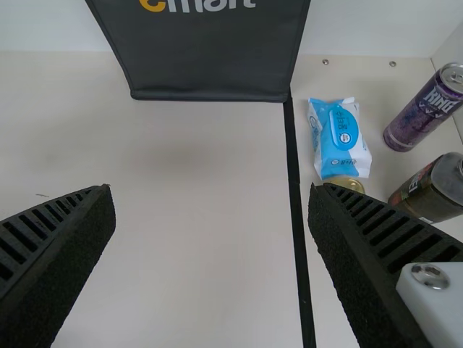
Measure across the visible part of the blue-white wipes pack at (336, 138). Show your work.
Physical size: about 7.7 cm
Edge pixels: (312, 141), (361, 135)
Apparent size = sqrt((361 - 312)^2 + (141 - 135)^2) = 49 px
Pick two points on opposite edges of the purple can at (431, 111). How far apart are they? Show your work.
Physical size: about 5.3 cm
Edge pixels: (416, 96), (442, 122)
Apparent size = sqrt((442 - 416)^2 + (122 - 96)^2) = 37 px
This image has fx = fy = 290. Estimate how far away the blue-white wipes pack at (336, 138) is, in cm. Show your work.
Depth = focal length * physical size / apparent size = 290 * 7.7 / 49 = 45.6 cm
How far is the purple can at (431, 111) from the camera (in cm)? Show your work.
Depth = focal length * physical size / apparent size = 290 * 5.3 / 37 = 41.5 cm
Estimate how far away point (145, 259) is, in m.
0.42
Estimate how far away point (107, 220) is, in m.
0.11
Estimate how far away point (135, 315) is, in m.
0.39
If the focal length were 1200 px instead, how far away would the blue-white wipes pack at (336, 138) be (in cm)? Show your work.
Depth = focal length * physical size / apparent size = 1200 * 7.7 / 49 = 188.6 cm
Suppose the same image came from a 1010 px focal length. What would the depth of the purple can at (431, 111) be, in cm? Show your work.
Depth = focal length * physical size / apparent size = 1010 * 5.3 / 37 = 144.7 cm
